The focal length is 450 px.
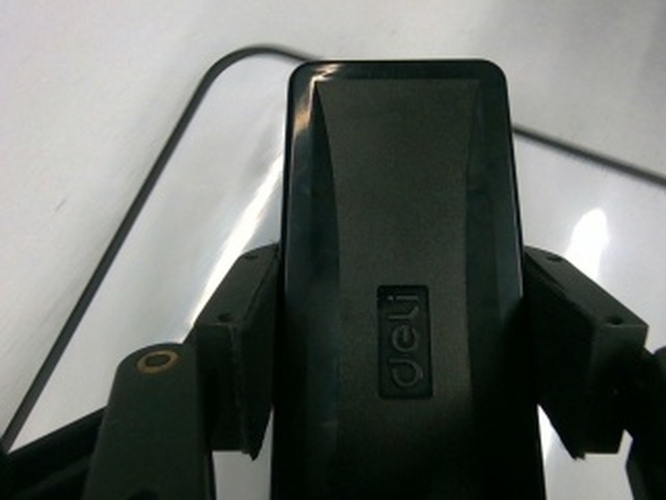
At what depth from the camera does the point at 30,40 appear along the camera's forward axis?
158mm

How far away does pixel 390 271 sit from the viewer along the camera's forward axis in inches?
3.18

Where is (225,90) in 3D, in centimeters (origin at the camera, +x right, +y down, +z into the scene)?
(-3.3, -5.0, 14.3)

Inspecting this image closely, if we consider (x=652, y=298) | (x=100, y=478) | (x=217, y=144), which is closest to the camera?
(x=100, y=478)

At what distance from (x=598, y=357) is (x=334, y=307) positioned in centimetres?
4.2

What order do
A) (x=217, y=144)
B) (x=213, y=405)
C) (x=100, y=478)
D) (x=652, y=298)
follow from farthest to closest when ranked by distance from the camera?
1. (x=217, y=144)
2. (x=652, y=298)
3. (x=213, y=405)
4. (x=100, y=478)

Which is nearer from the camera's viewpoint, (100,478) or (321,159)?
(100,478)

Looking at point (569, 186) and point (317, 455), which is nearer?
point (317, 455)

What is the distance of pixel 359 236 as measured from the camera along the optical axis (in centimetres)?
8.3

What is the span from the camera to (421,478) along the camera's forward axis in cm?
7.1

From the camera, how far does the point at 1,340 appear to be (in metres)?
0.132

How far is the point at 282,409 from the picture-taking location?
7.7cm

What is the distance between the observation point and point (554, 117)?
13.5 cm

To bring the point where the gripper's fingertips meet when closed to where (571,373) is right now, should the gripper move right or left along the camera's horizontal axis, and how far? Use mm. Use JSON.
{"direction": "right", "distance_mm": 20}

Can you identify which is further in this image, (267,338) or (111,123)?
(111,123)

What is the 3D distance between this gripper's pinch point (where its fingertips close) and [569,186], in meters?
0.059

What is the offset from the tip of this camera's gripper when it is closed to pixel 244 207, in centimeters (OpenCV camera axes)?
(-4.1, -2.0, 1.9)

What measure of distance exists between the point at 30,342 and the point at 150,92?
83mm

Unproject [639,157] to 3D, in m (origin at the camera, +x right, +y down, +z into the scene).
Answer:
(0.092, -0.028, 0.130)

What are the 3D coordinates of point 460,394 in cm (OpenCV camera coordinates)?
(2.1, 2.4, 7.4)

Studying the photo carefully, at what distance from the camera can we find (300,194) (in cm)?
8.6

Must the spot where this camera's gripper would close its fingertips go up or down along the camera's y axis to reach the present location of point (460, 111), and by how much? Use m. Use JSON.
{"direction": "up", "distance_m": 0.035}

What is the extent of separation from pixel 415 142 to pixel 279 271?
1.41 inches

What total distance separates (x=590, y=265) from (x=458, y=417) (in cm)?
7.2

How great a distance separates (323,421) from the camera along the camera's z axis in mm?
75

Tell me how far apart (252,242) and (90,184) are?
0.056m

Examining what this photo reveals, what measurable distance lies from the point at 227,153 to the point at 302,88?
5.2 centimetres
